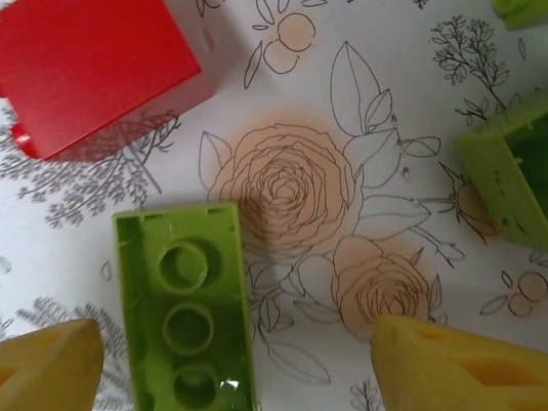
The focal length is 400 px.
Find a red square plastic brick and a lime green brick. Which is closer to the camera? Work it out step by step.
Red square plastic brick: at (89, 57), depth ≈ 8.1 cm
Lime green brick: at (182, 280), depth ≈ 10.7 cm
Depths: 8.1 < 10.7
Answer: red square plastic brick
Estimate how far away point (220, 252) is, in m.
0.108
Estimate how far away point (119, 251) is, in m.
0.102
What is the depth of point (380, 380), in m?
0.090
